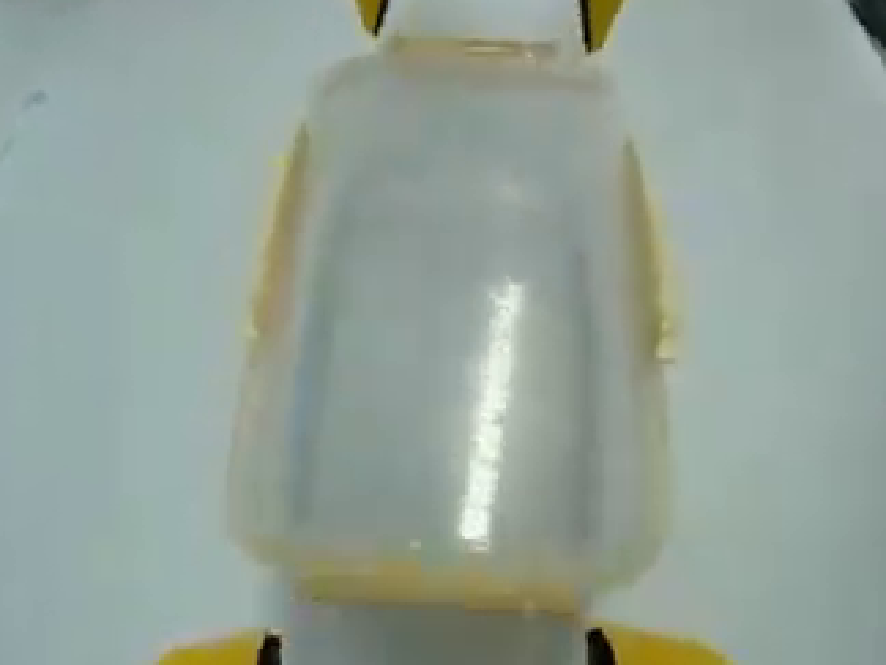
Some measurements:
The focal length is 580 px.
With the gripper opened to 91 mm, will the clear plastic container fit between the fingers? nope
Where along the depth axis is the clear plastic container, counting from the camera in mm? 215 mm
